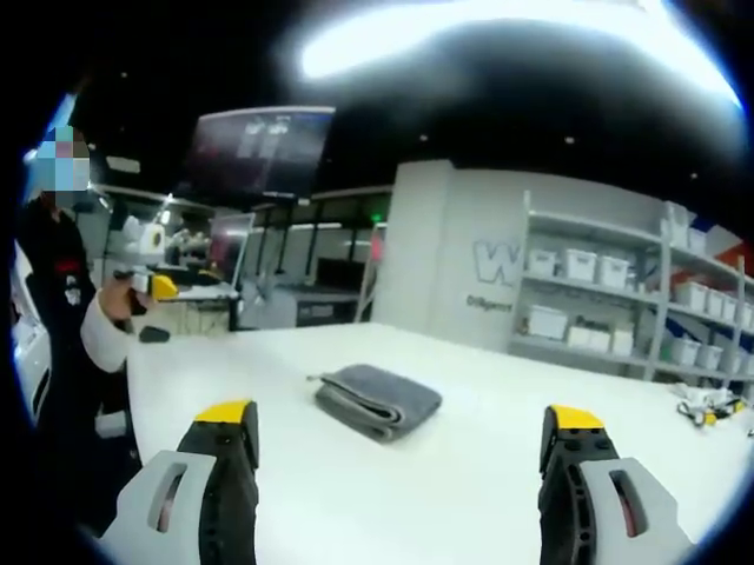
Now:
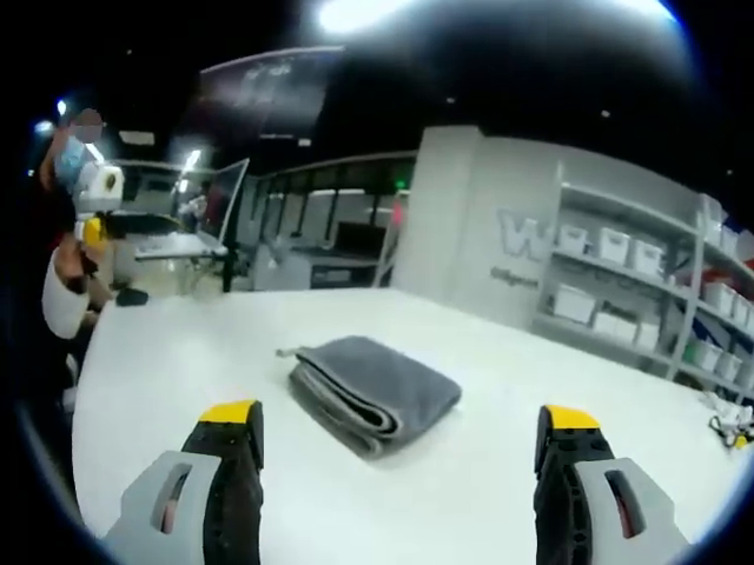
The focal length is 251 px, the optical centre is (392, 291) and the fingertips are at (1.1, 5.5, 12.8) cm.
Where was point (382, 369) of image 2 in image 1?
[384, 384]
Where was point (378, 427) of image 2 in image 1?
[388, 419]
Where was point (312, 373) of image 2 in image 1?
[336, 390]
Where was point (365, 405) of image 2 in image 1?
[378, 406]
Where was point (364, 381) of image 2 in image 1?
[374, 392]
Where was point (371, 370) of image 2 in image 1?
[377, 385]
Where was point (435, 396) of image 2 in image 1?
[423, 400]
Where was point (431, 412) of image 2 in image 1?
[423, 410]
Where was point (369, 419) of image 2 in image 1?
[381, 415]
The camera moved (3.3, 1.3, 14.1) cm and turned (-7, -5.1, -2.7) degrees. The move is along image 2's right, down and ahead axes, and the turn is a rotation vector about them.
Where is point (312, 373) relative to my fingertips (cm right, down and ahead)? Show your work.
In image 1: (336, 390)
Lens distortion: small
Corrected for the turn = (336, 390) rotated by (7, 5.1, 2.7) degrees = (357, 353)
Disparity in x = 357 − 312 = 45 px
Pixels from centre = 357 − 392 = -35 px
Depth = (focal length × move right − pixels from centre × move ahead) ÷ disparity = (251 × 3.3 − (-35) × 14.1) ÷ 45 = (828.3 − (-493.5)) ÷ 45 = 1321.8 ÷ 45 = 29.4 cm
Right of the camera ≈ -10.1 cm
Down from the camera ≈ 10.4 cm
From the fingertips = (right, down, depth) − fingertips = (-10.1, 10.4, 29.4) − (1.1, 5.5, 12.8) = (-11.2, 4.9, 16.6) cm
Is that point where the fingertips would close? no
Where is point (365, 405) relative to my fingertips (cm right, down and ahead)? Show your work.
In image 1: (378, 406)
Lens distortion: too large to triangulate
Depth by eye ≈ 25.4 cm
Right of the camera ≈ -2.9 cm
Down from the camera ≈ 12.5 cm
From the fingertips = (right, down, depth) − fingertips = (-2.9, 12.5, 25.4) − (1.1, 5.5, 12.8) = (-4.0, 7.0, 12.6) cm
Is that point where the fingertips would close? no
